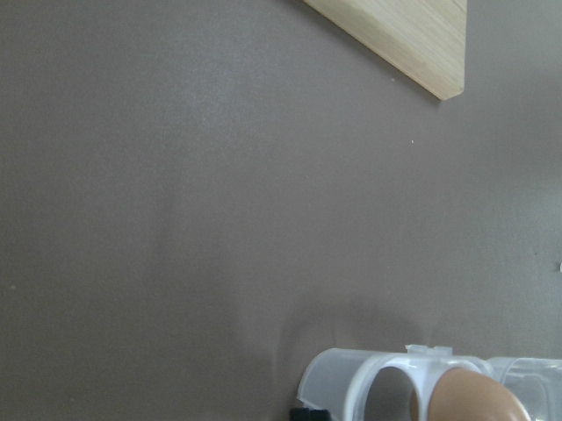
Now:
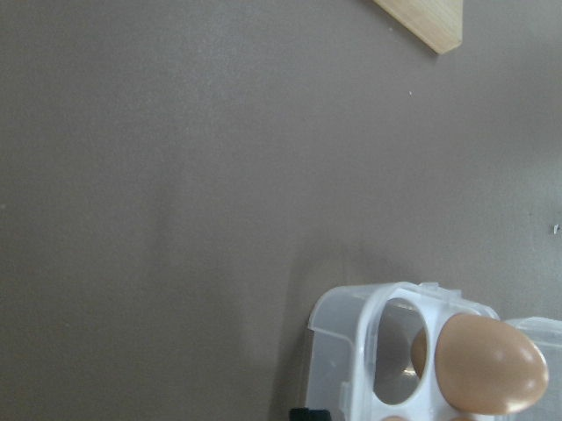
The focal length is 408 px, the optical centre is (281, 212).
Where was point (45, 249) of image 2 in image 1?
[50, 327]
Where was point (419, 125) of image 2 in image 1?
[421, 173]
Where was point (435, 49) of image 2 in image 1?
[437, 96]
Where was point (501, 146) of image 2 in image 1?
[506, 186]
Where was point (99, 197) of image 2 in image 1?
[103, 272]
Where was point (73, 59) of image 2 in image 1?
[80, 139]
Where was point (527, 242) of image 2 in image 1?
[532, 282]
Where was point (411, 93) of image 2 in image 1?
[413, 141]
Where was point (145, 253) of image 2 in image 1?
[146, 323]
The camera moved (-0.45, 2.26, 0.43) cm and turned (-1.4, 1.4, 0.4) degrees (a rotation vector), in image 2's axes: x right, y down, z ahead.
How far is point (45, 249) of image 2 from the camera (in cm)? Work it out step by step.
Match in image 1: (50, 327)
Lens distortion: small
Corrected for the turn = (50, 327) rotated by (1.4, -1.4, -0.4) degrees = (39, 320)
Parallax in y = 320 − 249 = 71 px
Pixels from centre = 320 − 212 = 108 px
Depth = (focal length × move down − pixels from centre × move ahead) ÷ parallax = (408 × 2.26 − 108 × 0.43) ÷ 71 = (922.08 − 46.44) ÷ 71 = 875.64 ÷ 71 = 12.3 cm
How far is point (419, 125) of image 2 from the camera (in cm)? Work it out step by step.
Match in image 1: (421, 173)
Lens distortion: small
Corrected for the turn = (421, 173) rotated by (1.4, -1.4, -0.4) degrees = (410, 162)
Parallax in y = 162 − 125 = 37 px
Pixels from centre = 162 − 212 = -50 px
Depth = (focal length × move down − pixels from centre × move ahead) ÷ parallax = (408 × 2.26 − (-50) × 0.43) ÷ 37 = (922.08 − (-21.5)) ÷ 37 = 943.58 ÷ 37 = 25.5 cm
